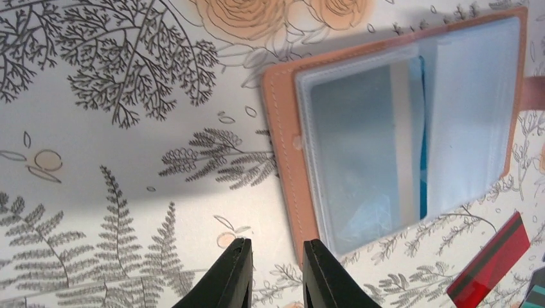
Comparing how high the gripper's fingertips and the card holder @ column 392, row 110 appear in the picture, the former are lower.
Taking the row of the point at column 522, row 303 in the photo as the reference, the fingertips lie above it.
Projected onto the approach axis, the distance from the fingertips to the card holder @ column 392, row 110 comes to 6.0 centimetres.
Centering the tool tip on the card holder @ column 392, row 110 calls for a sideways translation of 5.5 centimetres right.
